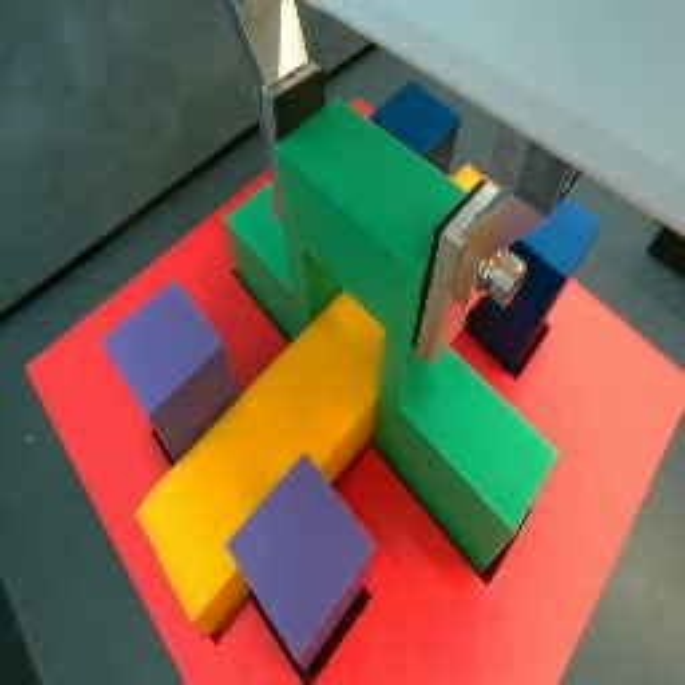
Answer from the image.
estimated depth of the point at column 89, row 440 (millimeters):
183
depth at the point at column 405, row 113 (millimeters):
190
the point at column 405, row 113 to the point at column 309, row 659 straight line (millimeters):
168
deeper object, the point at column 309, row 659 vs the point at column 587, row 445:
point at column 587, row 445
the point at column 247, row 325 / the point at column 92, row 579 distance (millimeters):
125
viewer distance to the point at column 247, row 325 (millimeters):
209
